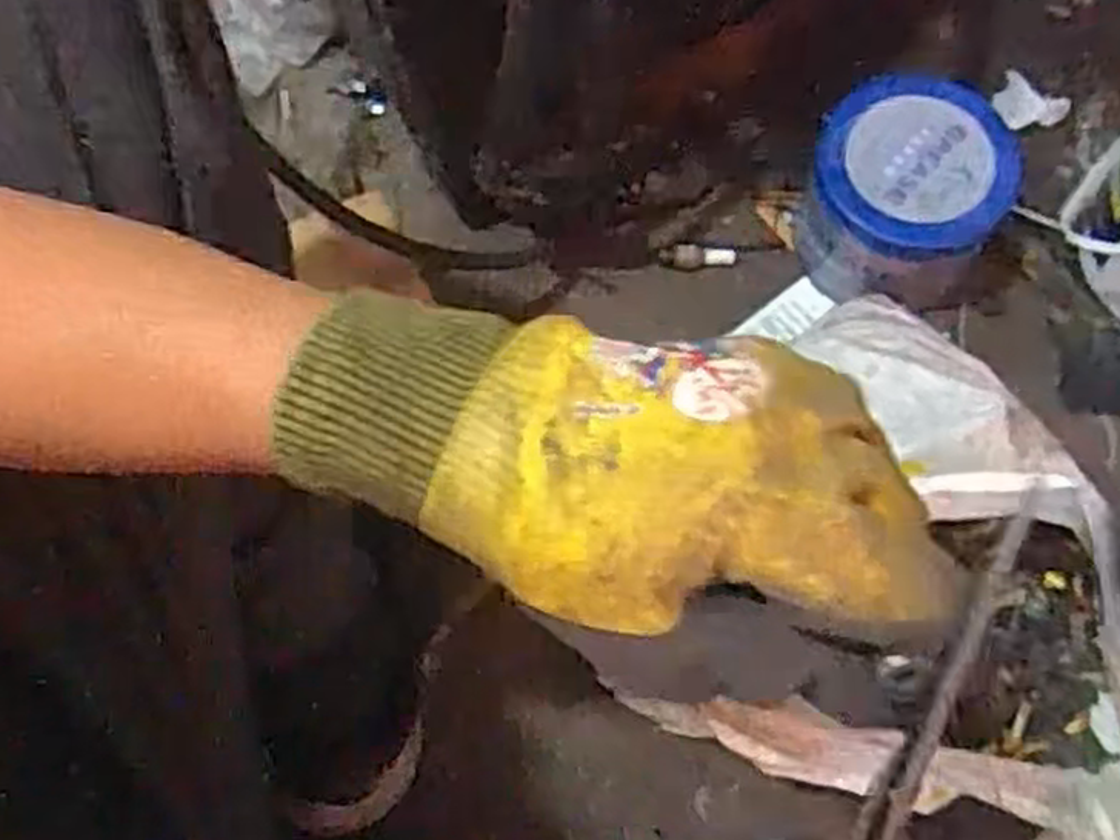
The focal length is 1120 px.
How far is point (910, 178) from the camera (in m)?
0.696
